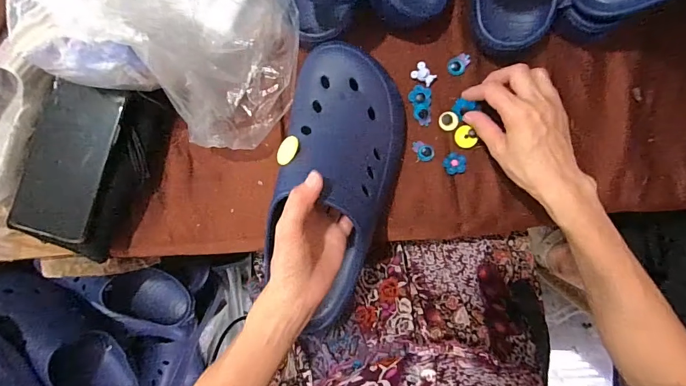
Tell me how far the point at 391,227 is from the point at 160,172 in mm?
279

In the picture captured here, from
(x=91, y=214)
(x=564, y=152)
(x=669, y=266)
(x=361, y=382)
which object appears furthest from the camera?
(x=669, y=266)

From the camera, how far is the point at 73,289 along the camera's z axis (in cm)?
64.6

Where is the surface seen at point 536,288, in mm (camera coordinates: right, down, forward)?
(277, 136, 565)

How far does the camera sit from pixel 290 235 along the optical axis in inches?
13.12

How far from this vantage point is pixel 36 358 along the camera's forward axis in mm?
575

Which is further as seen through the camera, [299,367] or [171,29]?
[299,367]

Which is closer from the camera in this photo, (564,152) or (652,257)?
(564,152)

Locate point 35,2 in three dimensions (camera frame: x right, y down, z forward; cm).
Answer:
(-24.7, -15.3, 31.8)

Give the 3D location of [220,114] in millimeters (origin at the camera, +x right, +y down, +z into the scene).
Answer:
(-128, -82, 413)

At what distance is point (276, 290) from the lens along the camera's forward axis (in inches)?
13.53

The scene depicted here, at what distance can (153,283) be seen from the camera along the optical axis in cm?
70.5

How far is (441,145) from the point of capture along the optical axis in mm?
448

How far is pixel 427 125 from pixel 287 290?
240 millimetres

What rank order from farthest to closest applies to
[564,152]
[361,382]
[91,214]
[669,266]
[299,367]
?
1. [669,266]
2. [299,367]
3. [91,214]
4. [564,152]
5. [361,382]

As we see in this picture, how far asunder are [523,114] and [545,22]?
11.7 cm

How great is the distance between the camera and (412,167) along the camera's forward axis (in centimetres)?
45.1

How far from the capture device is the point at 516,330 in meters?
0.486

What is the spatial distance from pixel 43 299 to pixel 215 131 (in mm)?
466

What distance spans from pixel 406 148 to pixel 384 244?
0.510 feet

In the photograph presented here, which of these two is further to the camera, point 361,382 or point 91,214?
point 91,214

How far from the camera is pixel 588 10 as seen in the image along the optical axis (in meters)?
0.394

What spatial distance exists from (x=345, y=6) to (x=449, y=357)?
364 mm
